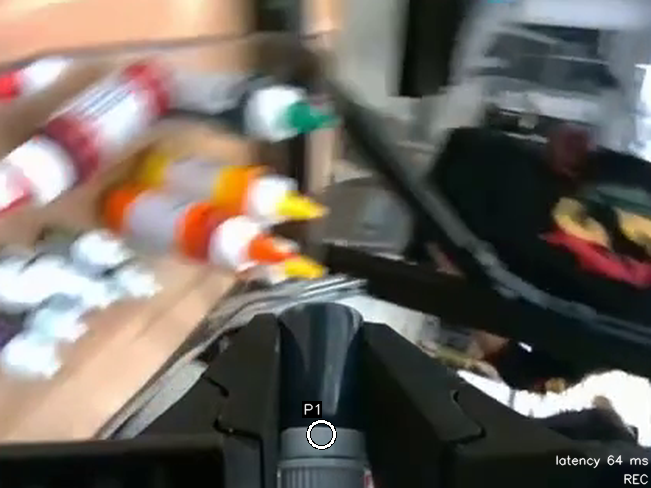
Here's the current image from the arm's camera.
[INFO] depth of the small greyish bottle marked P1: 8 cm
